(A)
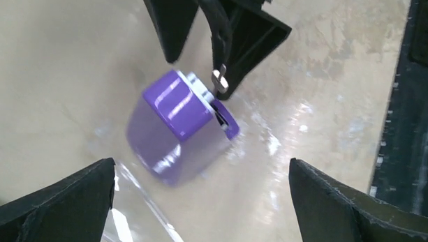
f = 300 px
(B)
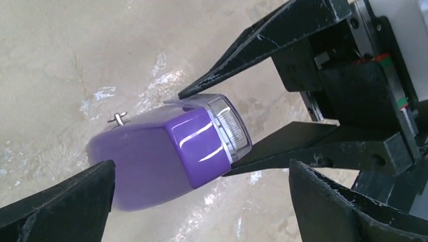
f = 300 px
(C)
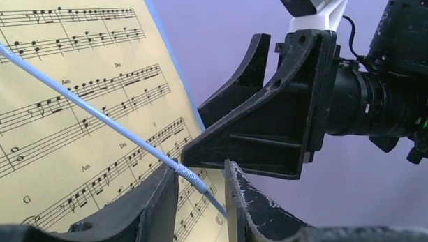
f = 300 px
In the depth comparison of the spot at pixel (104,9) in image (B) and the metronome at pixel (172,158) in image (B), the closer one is the metronome at pixel (172,158) in image (B).
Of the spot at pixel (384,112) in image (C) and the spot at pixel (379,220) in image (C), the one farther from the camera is the spot at pixel (379,220) in image (C).
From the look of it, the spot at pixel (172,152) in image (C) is 21 cm from the camera.
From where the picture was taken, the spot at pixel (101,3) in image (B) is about 35 cm away.
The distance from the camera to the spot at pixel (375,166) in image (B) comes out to 16 cm.
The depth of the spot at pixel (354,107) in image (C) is 22 cm.
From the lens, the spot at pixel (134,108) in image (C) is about 19 cm away.
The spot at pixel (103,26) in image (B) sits 35 cm from the camera.
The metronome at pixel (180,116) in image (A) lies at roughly 17 cm from the camera.
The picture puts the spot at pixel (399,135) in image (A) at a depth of 41 cm.
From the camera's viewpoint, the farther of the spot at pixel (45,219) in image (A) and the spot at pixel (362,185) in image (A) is the spot at pixel (362,185) in image (A).
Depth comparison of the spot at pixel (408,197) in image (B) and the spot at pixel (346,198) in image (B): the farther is the spot at pixel (408,197) in image (B).
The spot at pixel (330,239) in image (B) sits 10 cm from the camera.
